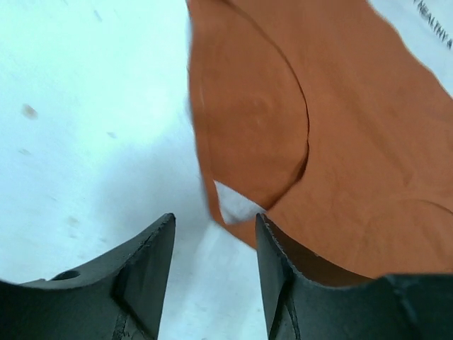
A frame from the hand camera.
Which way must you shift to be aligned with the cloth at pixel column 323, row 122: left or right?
right

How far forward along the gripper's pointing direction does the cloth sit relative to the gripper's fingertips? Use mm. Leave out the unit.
85

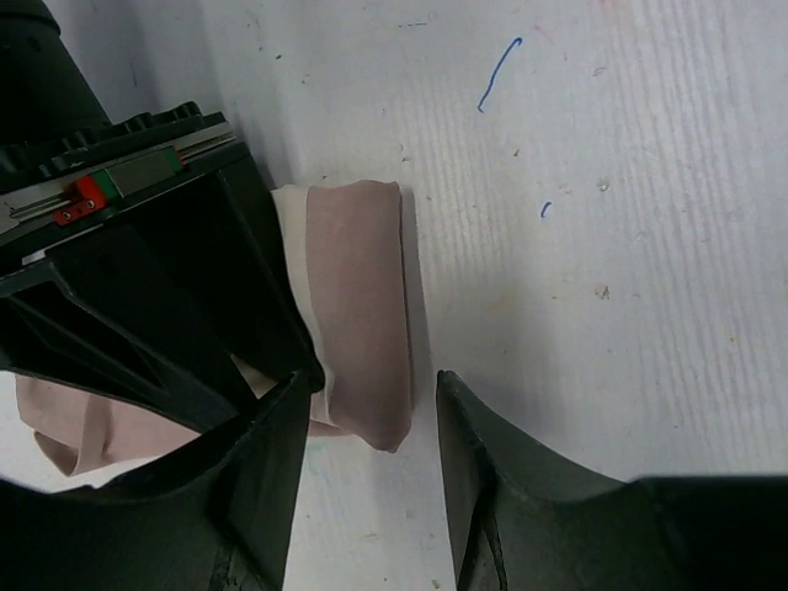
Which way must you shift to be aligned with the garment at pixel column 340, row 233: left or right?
left

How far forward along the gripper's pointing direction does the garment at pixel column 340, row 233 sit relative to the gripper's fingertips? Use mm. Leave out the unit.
39

